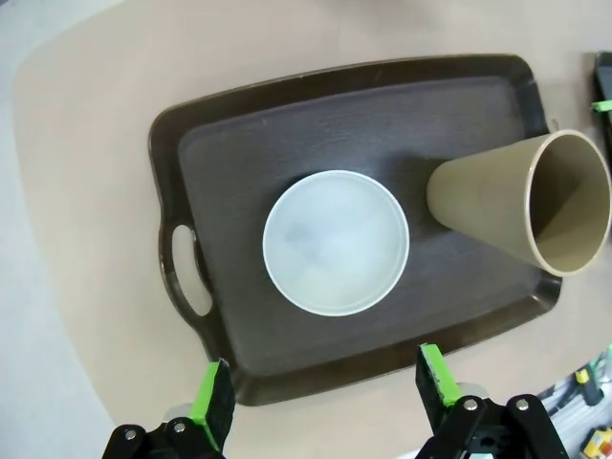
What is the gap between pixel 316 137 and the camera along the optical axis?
0.994ft

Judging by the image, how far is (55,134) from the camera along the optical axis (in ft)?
0.85

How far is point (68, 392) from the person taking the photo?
0.976 feet

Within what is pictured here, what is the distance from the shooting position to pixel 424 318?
0.35m

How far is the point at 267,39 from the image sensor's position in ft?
0.93

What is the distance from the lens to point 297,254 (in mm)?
299

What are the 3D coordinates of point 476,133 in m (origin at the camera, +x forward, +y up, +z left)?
(0.332, 0.112, -0.190)

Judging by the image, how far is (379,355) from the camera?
1.125 feet

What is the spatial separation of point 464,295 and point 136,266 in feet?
1.12

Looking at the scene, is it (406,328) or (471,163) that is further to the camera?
(406,328)

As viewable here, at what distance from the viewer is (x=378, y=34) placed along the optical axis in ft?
0.98

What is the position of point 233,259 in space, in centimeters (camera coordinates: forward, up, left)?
(30.8, -2.1, 6.0)

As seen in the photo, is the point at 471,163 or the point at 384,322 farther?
the point at 384,322

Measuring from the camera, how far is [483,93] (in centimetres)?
32.4

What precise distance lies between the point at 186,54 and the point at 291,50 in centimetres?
9.5

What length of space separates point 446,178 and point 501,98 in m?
0.16

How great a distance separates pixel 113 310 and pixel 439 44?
0.43 m

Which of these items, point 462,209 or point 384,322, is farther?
point 384,322

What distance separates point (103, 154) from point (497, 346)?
503 mm

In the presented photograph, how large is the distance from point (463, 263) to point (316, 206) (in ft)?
0.60

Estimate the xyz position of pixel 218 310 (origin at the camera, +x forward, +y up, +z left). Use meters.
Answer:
(0.312, -0.068, 0.077)
